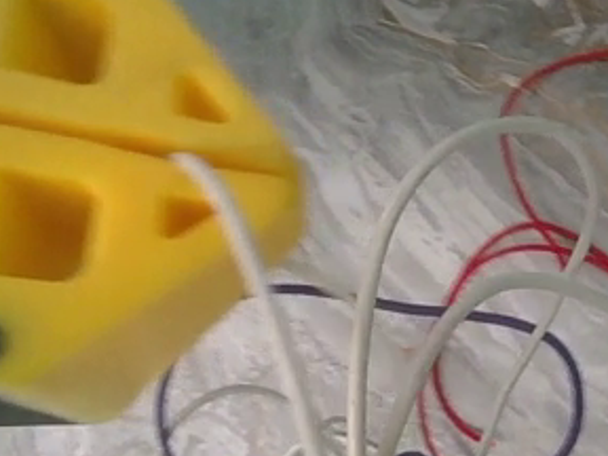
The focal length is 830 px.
Find the distance between the spot at pixel (258, 178) and the camera. Use metres. Answer: 0.089
The spot at pixel (547, 34) — depth? Use metres. Answer: 0.258
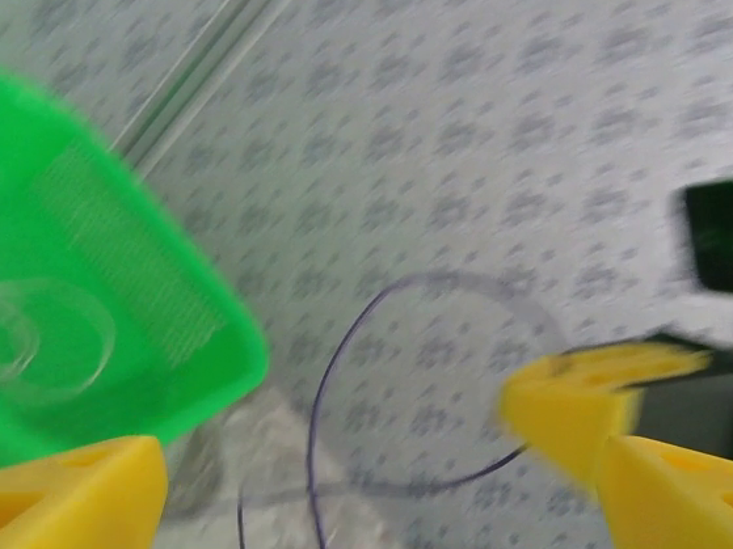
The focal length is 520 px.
Find the distance between the spot at pixel (442, 473) and the camera. Use metres. Answer: 0.642
The spot at pixel (443, 266) — depth? Use metres. Answer: 0.624
